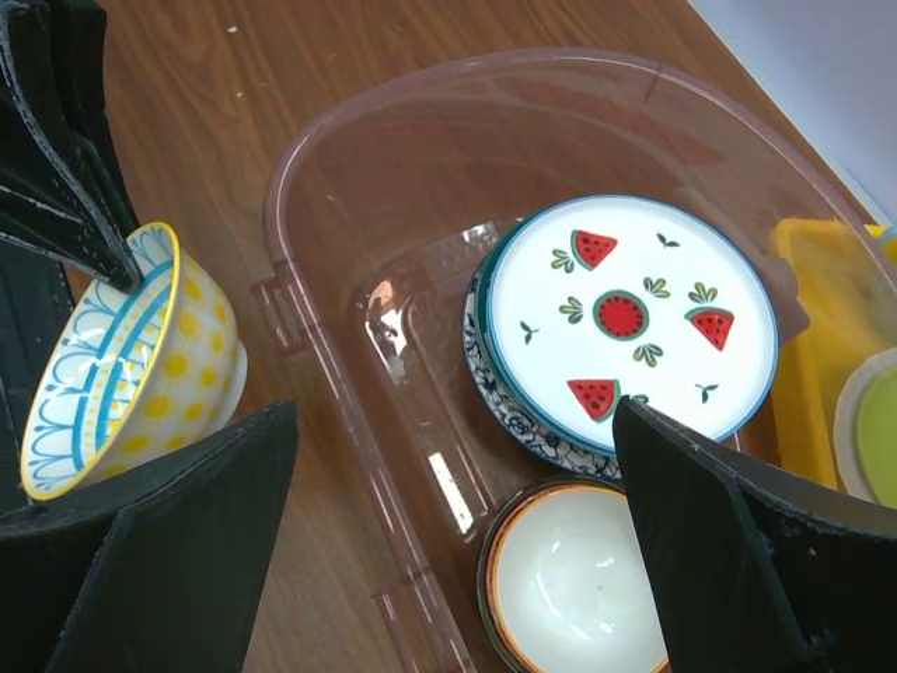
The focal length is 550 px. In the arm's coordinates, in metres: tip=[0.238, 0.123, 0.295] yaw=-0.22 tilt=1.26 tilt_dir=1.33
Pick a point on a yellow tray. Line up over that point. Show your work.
Yellow tray: pixel (830, 260)
Spot straight below the gripper: (430, 510)
Gap right in the picture ≈ 0.251 m
Gap up in the picture ≈ 0.145 m
Picture right, in the arm's axes = (cos(yaw), sin(yaw)) = (cos(-0.22), sin(-0.22)) = (0.976, -0.218)
Picture up, in the arm's axes = (-sin(yaw), cos(yaw)) = (0.218, 0.976)
Move = gap right × picture right + gap up × picture up = 0.251 × (0.976, -0.218) + 0.145 × (0.218, 0.976) = (0.277, 0.087) m
Target = tip + move = (0.238, 0.123) + (0.277, 0.087) = (0.515, 0.210) m
Distance to move = √(0.277² + 0.087²) = 0.290 m
Lined up already (within 0.02 m)? 0.290 ≥ 0.02, so no
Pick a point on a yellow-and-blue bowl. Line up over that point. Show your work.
Yellow-and-blue bowl: pixel (145, 377)
Spot straight below the gripper: (430, 510)
Gap right in the picture ≈ -0.104 m
Gap up in the picture ≈ 0.021 m
Picture right, in the arm's axes = (cos(yaw), sin(yaw)) = (cos(-0.22), sin(-0.22)) = (0.976, -0.218)
Picture up, in the arm's axes = (-sin(yaw), cos(yaw)) = (0.218, 0.976)
Move = gap right × picture right + gap up × picture up = -0.104 × (0.976, -0.218) + 0.021 × (0.218, 0.976) = (-0.097, 0.043) m
Target = tip + move = (0.238, 0.123) + (-0.097, 0.043) = (0.141, 0.166) m
Distance to move = √((-0.097)² + 0.043²) = 0.106 m
Lined up already (within 0.02 m)? 0.106 ≥ 0.02, so no
